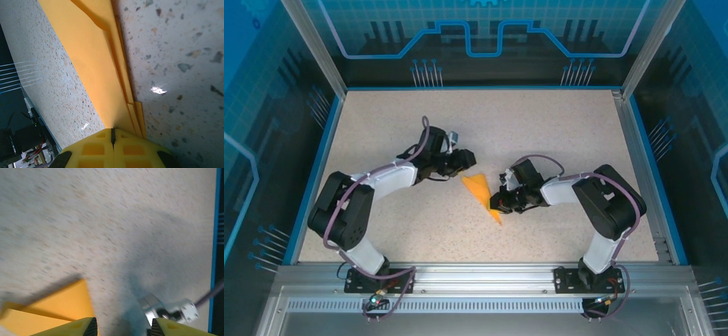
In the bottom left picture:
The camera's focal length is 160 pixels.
Question: Could you work out how far sideways the hand has to go to line up with the orange paper @ (50, 309)? Answer in a sentence.
Answer: The lateral offset of the orange paper @ (50, 309) from the gripper fingertips is 0.071 metres left.

Question: how far forward must the claw go to be level with the orange paper @ (50, 309)
Answer in a sentence.
Answer: In the pointing direction, the distance still to close between the jaws and the orange paper @ (50, 309) is 0.051 metres.

